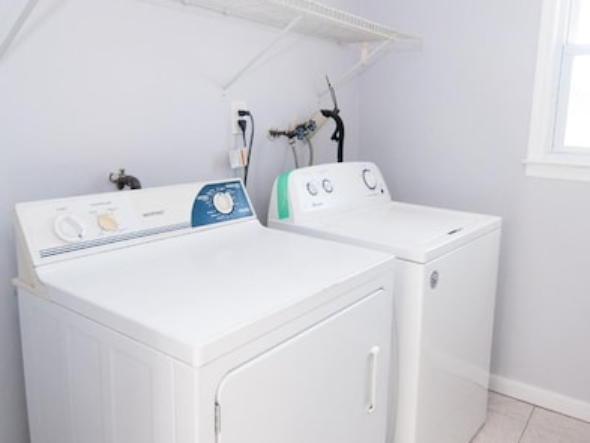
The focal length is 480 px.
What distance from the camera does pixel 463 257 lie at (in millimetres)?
1698

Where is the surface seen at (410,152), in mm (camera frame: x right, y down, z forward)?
(634, -377, 2523)

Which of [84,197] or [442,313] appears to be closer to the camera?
[84,197]

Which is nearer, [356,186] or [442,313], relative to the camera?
[442,313]

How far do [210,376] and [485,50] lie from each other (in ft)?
6.53

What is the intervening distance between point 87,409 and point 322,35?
1.86 metres

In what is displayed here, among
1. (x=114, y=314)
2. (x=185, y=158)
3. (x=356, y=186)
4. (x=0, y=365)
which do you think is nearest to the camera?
(x=114, y=314)

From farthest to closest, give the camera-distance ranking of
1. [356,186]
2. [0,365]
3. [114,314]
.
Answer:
[356,186], [0,365], [114,314]

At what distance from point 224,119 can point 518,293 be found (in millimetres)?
1624

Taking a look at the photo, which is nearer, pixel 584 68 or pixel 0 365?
pixel 0 365

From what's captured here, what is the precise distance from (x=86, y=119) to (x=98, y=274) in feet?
1.77

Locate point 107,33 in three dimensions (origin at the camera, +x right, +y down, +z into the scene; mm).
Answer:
(-574, -585, 1530)

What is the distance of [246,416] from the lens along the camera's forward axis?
3.31 feet

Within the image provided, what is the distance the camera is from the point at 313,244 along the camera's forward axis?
1.54 metres

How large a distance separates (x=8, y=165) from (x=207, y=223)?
0.56 m

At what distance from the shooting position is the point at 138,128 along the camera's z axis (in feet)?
5.46

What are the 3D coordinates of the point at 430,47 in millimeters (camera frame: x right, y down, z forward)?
(700, -902, 2354)

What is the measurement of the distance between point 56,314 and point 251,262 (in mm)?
472

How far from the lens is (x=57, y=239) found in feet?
4.19

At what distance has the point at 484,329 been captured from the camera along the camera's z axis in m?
2.00

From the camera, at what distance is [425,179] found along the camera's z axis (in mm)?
2485

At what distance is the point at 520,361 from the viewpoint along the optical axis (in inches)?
91.9

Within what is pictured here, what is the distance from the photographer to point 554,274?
7.08ft
